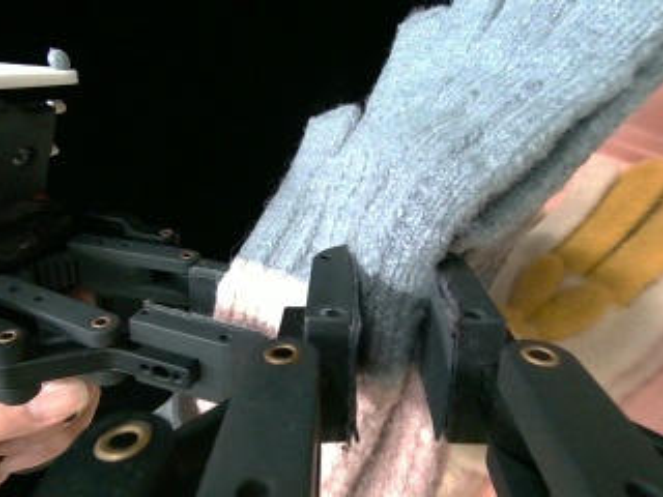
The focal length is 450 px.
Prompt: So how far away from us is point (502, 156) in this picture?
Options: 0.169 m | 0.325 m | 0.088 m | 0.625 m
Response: 0.088 m

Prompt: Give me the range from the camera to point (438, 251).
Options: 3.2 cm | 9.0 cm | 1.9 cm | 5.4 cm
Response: 9.0 cm

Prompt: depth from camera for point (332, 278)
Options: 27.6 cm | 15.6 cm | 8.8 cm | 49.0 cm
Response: 8.8 cm

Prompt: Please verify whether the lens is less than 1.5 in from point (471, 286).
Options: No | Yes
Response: No

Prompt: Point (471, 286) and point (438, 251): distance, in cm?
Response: 1.1 cm.

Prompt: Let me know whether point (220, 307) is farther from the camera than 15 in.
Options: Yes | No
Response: No

